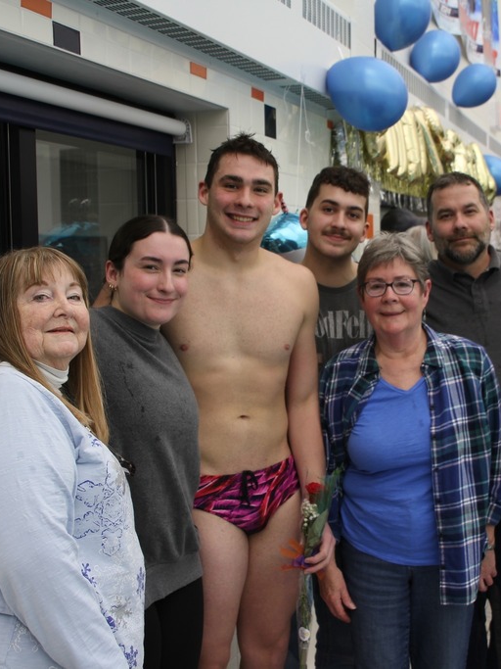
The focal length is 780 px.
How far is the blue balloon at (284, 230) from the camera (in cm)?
296.3
